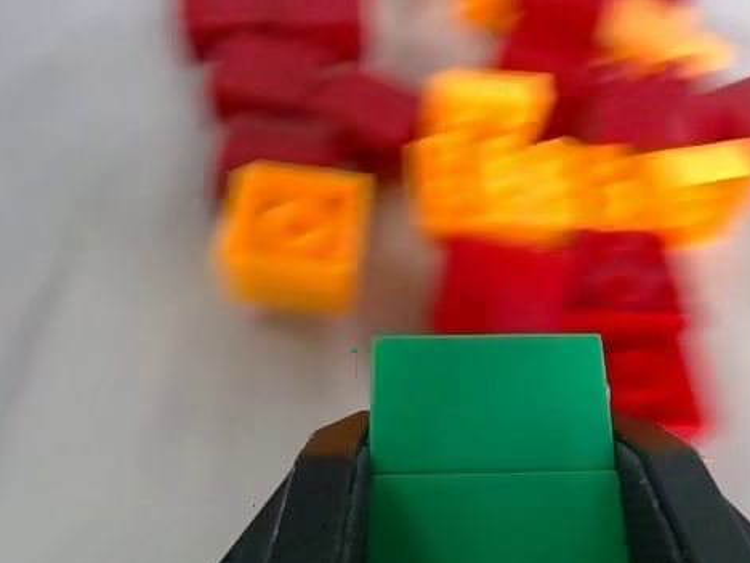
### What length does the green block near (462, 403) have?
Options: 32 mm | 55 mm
32 mm

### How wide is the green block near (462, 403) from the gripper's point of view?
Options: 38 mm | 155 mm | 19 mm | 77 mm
19 mm

